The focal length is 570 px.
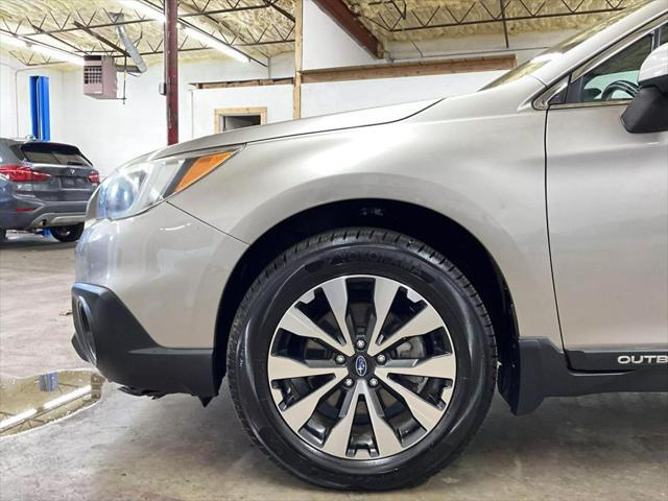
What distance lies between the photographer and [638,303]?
1507 mm

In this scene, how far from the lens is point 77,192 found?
7699 millimetres

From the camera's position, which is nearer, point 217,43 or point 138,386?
point 138,386

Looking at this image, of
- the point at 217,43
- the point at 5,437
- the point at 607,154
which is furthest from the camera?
the point at 217,43

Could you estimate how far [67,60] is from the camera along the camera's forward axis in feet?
49.8

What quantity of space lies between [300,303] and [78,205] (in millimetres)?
6967

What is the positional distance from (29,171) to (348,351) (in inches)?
270

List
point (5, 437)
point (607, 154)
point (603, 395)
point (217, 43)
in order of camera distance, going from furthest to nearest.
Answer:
point (217, 43) → point (603, 395) → point (5, 437) → point (607, 154)

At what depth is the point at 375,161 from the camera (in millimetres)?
1556

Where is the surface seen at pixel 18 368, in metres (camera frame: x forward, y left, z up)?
(2.88, 1.60, -0.60)

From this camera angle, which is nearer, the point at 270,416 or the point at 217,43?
the point at 270,416

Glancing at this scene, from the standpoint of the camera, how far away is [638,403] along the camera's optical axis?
2.38 m

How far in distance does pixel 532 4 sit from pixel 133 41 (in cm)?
1018

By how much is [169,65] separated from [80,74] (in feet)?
49.8

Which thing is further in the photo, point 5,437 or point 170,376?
point 5,437

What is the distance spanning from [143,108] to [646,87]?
59.1 ft

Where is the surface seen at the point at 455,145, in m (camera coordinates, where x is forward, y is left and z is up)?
(1.56, -0.33, 0.29)

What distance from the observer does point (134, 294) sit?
5.29ft

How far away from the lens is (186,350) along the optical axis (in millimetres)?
1617

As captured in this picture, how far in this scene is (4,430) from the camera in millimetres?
2160

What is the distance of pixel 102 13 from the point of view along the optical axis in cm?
1300

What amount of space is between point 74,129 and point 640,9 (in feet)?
64.6

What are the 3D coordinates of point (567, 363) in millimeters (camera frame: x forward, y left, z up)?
(1561, -638, -310)
